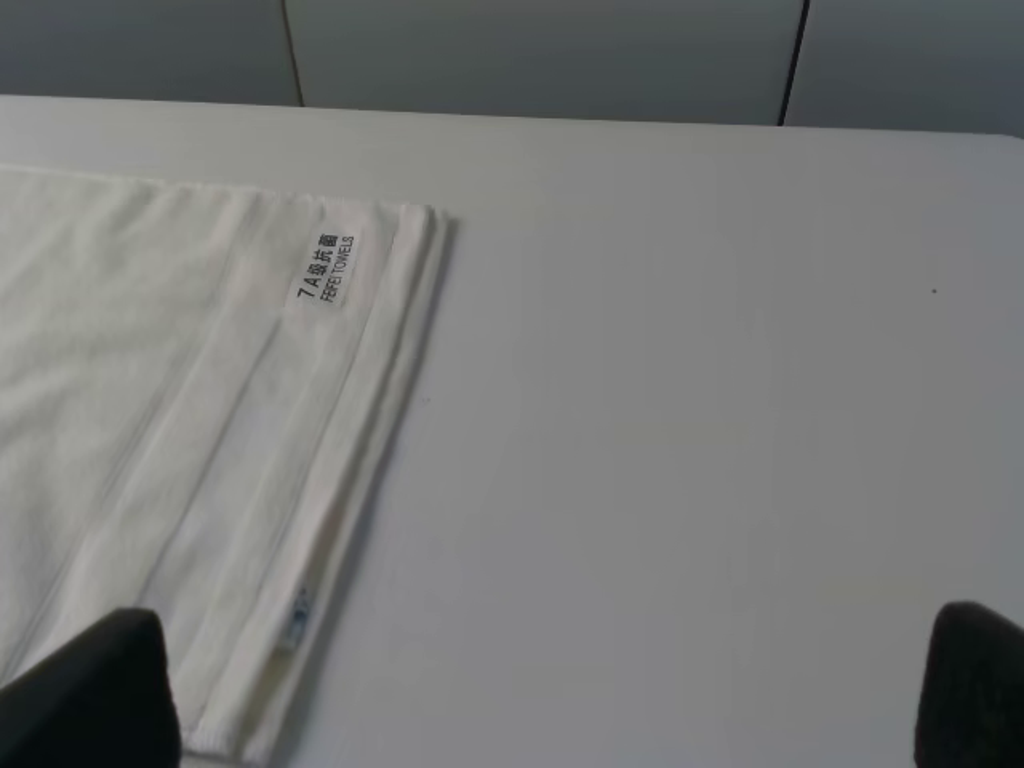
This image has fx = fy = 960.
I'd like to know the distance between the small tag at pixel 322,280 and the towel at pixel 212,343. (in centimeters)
About 7 cm.
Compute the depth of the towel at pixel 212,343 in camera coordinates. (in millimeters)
It's about 519 mm away.
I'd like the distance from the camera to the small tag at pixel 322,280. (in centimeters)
The depth is 55 cm.
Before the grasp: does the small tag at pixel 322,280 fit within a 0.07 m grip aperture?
Yep.
